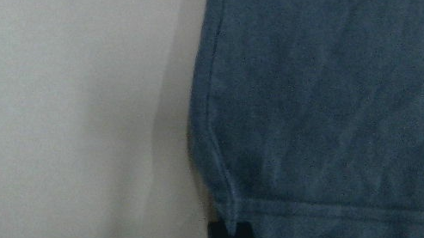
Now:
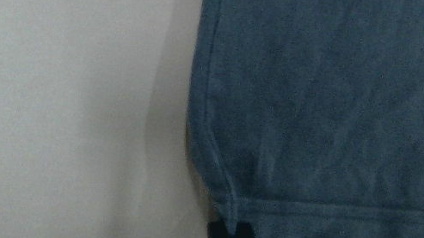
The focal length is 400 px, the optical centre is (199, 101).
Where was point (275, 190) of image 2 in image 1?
[278, 191]
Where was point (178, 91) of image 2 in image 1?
[182, 92]
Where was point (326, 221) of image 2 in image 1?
[329, 222]
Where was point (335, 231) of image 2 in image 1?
[338, 232]
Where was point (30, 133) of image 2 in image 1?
[35, 134]
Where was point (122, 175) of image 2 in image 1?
[126, 176]
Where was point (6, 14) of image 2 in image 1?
[11, 13]
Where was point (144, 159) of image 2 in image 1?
[149, 160]
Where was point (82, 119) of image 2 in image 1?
[86, 120]
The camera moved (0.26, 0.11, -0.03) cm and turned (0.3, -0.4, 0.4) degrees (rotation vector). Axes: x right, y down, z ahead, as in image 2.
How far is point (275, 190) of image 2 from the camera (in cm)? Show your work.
In image 1: (278, 191)
Lens distortion: small
With the camera's turn undone = (278, 191) rotated by (-0.3, 0.4, -0.4) degrees = (282, 193)
Parallax in x = 282 - 275 = 7 px, too small to triangulate
Estimated depth: about 16.1 cm
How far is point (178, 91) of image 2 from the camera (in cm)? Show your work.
In image 1: (182, 92)
Lens distortion: small
With the camera's turn undone = (182, 92) rotated by (-0.3, 0.4, -0.4) degrees = (185, 94)
Parallax in x = 185 - 178 = 7 px, too small to triangulate
Estimated depth: about 15.2 cm
